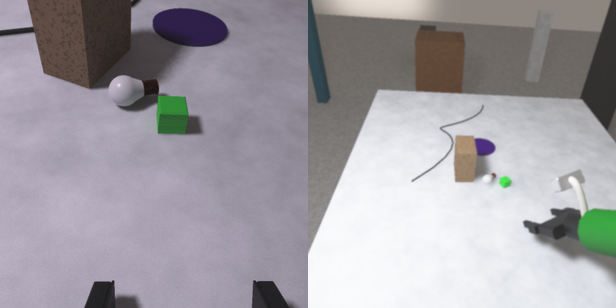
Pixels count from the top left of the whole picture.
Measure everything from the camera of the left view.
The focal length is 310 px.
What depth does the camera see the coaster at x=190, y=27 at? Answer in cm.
37.5 cm.
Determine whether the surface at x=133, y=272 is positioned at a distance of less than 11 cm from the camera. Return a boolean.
False
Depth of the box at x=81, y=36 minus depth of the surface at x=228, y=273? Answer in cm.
6.9 cm.
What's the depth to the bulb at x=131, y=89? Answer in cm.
25.5 cm.
